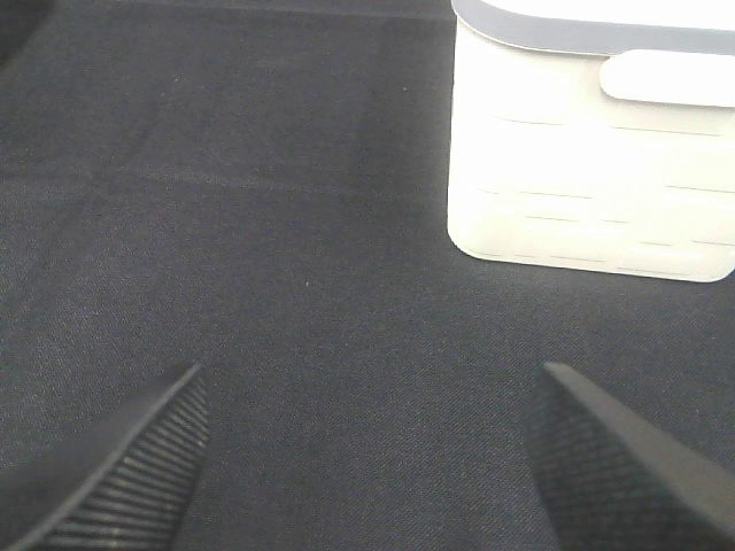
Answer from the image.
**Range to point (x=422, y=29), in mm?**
Roughly 641 millimeters.

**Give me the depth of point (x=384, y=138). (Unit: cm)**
The camera is 52.8 centimeters from point (x=384, y=138).

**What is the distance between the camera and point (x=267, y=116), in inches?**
21.6 inches, roughly.

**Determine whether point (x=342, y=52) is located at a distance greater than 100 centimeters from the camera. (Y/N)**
N

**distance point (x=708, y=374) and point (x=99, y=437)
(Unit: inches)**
15.5 inches or so.

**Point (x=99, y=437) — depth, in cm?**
It's about 9.1 centimeters away.

